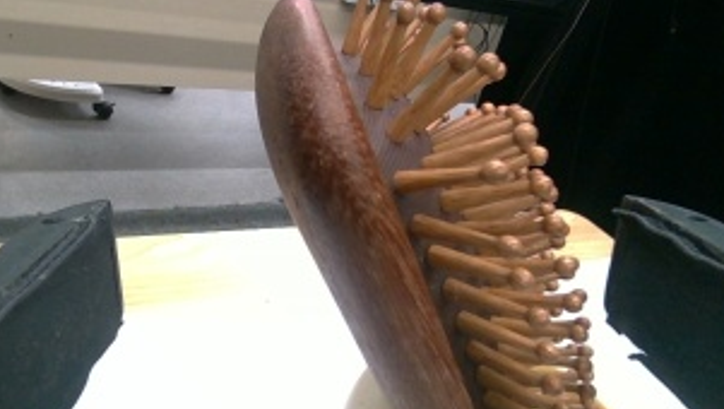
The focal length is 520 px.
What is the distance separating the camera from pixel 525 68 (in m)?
1.316

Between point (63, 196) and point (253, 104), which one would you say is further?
point (253, 104)

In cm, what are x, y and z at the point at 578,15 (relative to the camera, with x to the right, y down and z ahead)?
(48.5, -42.8, 121.6)

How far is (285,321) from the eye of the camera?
0.311 meters

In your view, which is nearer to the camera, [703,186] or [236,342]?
[236,342]

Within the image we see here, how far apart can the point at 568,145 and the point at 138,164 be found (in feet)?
3.985

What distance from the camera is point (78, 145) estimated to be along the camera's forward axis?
150.0cm

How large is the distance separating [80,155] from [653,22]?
60.80 inches

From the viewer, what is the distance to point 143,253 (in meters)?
0.342

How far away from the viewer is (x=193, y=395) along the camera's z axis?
0.251 m

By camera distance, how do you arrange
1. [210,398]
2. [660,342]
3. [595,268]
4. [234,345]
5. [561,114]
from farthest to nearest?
[561,114]
[595,268]
[234,345]
[210,398]
[660,342]

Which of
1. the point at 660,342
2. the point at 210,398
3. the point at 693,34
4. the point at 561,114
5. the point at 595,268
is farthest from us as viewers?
the point at 561,114

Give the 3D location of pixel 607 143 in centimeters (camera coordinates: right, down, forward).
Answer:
(64.1, -16.3, 144.0)

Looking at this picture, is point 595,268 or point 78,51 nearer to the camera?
point 595,268

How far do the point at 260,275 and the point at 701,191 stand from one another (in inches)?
47.25

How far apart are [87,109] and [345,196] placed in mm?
1891

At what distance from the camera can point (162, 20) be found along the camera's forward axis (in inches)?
45.81

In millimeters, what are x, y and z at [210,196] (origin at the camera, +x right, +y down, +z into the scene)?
(-441, -25, 1476)

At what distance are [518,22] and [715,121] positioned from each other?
47.2 centimetres

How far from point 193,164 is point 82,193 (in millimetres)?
353

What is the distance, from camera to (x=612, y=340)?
38.1 cm

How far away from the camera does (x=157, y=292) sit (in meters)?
0.306

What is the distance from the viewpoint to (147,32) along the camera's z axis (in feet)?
3.824
